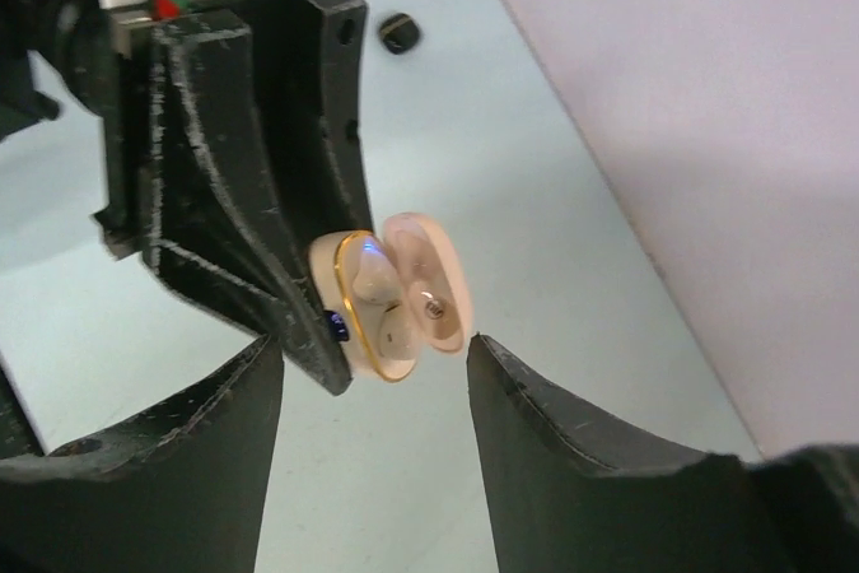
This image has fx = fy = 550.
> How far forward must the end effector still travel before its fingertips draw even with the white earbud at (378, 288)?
Approx. 2.6cm
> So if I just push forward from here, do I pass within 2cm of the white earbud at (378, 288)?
Yes
